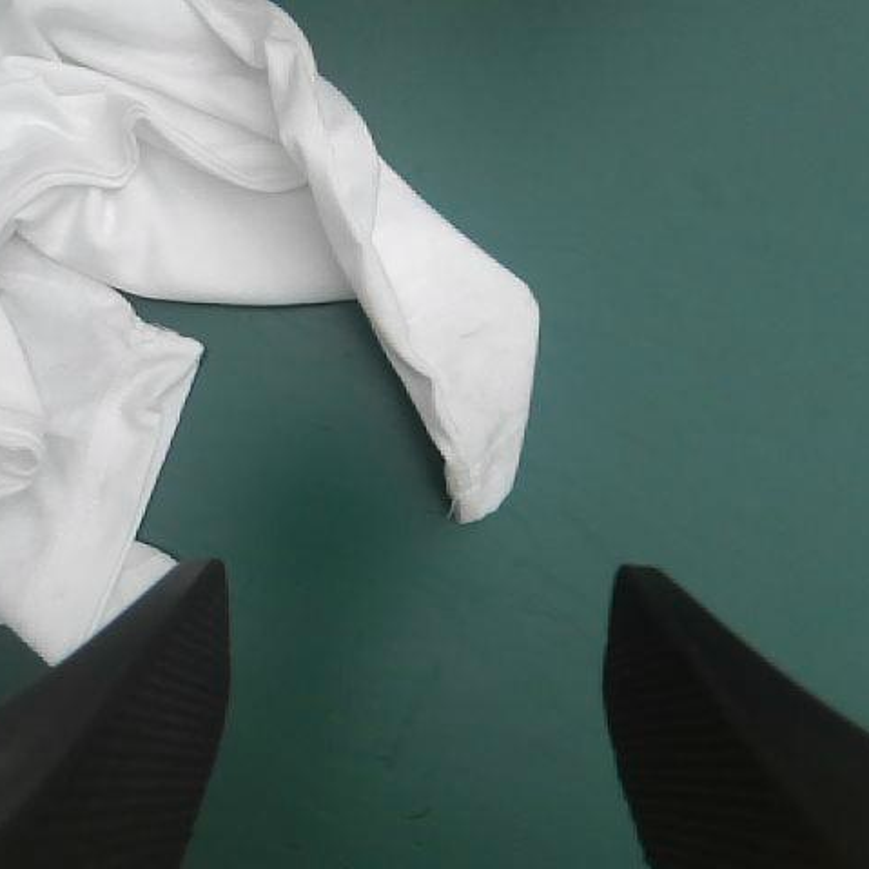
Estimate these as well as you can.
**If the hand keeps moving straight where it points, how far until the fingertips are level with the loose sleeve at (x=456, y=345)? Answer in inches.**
7.7 inches

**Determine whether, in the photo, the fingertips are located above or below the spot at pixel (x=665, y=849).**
above

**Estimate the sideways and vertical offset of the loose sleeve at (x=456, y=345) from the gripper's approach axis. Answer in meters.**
0.014 meters to the right and 0.023 meters down

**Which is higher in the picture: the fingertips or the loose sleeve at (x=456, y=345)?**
the loose sleeve at (x=456, y=345)

